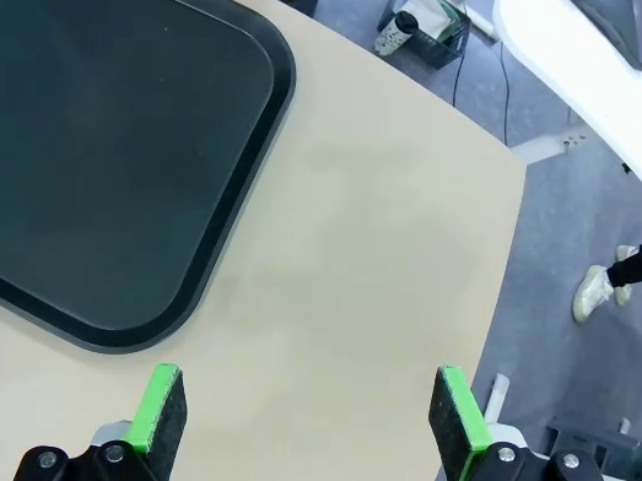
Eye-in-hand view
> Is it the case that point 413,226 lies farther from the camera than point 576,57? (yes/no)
No
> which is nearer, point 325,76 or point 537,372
Point 325,76 is closer.
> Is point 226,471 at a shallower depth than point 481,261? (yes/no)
Yes
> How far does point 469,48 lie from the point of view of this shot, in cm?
That's 159.1 centimeters.
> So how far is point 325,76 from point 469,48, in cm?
Best guess: 152.5 centimeters.
